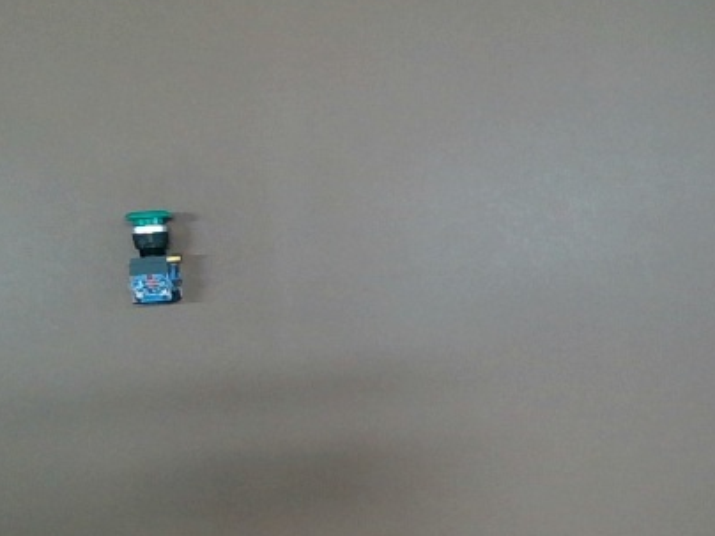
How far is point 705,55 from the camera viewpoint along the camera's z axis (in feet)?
1.889

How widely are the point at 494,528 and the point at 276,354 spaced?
24.9cm

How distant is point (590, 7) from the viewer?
587 mm

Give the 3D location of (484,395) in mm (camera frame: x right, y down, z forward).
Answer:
(112, 113, 592)

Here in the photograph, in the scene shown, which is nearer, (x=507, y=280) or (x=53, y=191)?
(x=507, y=280)

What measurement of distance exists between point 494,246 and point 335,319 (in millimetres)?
153

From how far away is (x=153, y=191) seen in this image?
62.5 cm

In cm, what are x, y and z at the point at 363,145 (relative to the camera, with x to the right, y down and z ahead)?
(0.7, -10.5, 60.6)

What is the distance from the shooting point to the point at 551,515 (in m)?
0.584

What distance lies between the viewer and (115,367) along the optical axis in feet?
2.051

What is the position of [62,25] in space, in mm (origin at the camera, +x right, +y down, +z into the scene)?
(-255, -210, 636)

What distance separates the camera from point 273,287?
61.2 centimetres

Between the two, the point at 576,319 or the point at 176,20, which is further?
the point at 176,20

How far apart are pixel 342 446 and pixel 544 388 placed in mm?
186

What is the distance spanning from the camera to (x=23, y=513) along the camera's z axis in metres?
0.631

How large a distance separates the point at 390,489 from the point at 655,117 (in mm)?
400

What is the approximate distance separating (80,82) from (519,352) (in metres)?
0.452

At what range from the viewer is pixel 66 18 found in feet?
2.085

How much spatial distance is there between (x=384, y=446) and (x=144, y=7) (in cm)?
43.7

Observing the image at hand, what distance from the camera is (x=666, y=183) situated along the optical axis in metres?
0.578

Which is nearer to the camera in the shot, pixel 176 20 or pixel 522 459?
pixel 522 459
